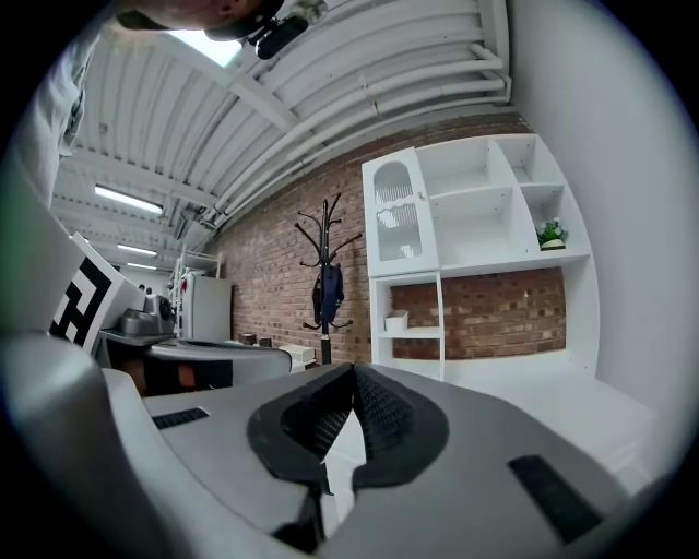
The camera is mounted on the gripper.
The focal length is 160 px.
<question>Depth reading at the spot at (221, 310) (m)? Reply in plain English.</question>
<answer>Roughly 1.86 meters.</answer>
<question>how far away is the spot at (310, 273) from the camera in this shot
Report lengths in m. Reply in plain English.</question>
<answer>Approximately 1.38 meters.</answer>
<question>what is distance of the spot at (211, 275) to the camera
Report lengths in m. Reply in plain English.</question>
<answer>Maybe 2.57 meters.</answer>
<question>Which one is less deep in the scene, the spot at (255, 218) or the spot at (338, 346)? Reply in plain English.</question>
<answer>The spot at (338, 346) is the nearer one.</answer>
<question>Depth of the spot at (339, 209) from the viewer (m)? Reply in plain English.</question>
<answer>Depth: 1.31 meters.</answer>
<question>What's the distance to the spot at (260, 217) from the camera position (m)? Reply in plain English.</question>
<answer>I'd estimate 1.96 meters.</answer>
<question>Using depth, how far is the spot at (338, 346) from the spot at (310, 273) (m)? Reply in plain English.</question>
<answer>0.63 meters or so.</answer>
